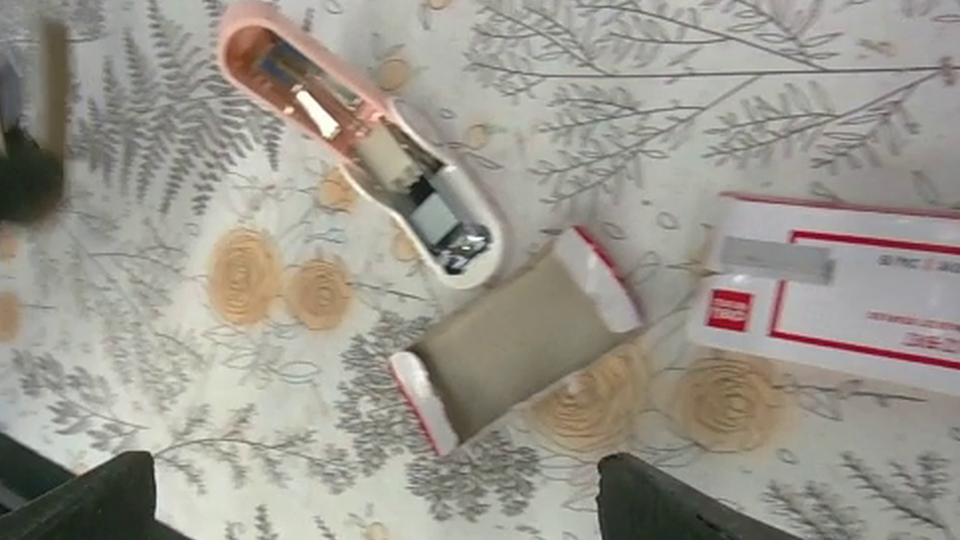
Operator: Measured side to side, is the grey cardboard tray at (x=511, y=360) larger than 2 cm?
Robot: yes
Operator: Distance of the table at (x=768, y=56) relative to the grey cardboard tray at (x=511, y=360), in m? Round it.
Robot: 0.11
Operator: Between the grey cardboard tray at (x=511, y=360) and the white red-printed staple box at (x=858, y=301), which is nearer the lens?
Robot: white red-printed staple box
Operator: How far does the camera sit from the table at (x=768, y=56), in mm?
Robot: 204
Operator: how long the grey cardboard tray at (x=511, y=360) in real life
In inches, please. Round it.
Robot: 3
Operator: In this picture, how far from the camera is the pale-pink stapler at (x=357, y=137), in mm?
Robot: 252
